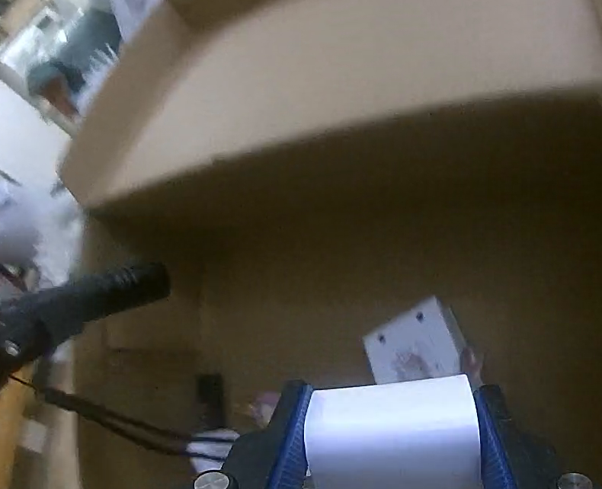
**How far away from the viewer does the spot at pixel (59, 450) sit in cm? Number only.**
127

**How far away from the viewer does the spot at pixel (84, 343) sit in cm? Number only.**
25

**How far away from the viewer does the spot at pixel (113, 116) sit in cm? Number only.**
29

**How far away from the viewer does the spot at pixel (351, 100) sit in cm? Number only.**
16

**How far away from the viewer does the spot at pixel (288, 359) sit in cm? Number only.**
28

